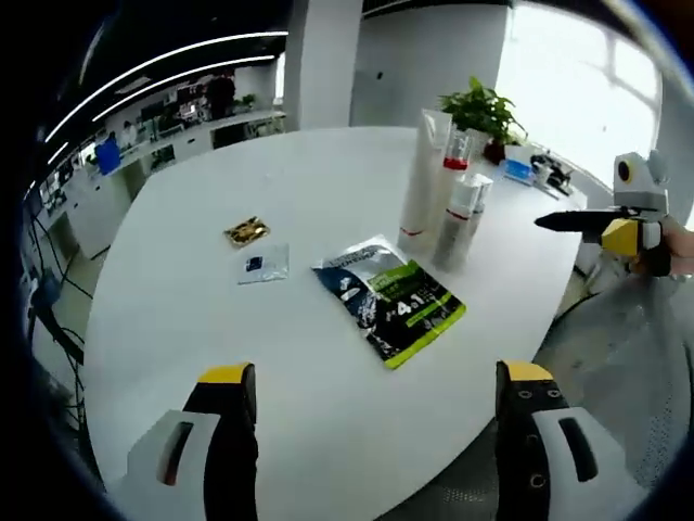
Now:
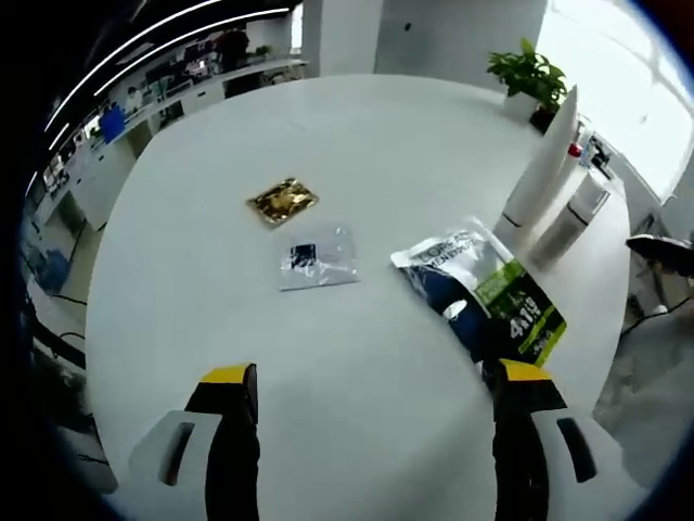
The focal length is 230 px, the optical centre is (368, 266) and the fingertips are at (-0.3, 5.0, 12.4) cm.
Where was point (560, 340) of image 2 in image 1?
[459, 319]
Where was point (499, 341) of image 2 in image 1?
[387, 316]
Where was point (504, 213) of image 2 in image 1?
[400, 226]
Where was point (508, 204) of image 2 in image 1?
[401, 219]
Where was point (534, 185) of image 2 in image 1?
[414, 198]
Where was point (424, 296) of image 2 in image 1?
[329, 287]
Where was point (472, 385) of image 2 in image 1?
[366, 355]
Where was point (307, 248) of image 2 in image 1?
[257, 259]
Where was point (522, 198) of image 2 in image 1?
[407, 209]
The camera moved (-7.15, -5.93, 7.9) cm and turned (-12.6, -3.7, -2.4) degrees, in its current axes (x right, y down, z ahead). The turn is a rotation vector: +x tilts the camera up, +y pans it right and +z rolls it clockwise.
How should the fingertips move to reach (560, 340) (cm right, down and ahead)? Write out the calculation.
In image 1: (459, 319)
Lens distortion: too large to triangulate
Estimated depth ~ 15.7 cm
Right of the camera ~ 18.6 cm
Down from the camera ~ 7.1 cm
From the fingertips = (right, down, depth) - fingertips = (18.6, 7.1, 15.7) - (-0.3, 5.0, 12.4) = (18.9, 2.1, 3.3) cm
Would closing now pinch that exact spot? no
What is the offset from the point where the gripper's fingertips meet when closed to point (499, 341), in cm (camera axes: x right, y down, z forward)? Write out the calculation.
In image 1: (387, 316)
Lens distortion: too large to triangulate
Estimated depth ~ 15.4 cm
Right of the camera ~ 10.3 cm
Down from the camera ~ 5.9 cm
From the fingertips = (right, down, depth) - fingertips = (10.3, 5.9, 15.4) - (-0.3, 5.0, 12.4) = (10.6, 0.9, 3.0) cm
Would closing now pinch that exact spot? no
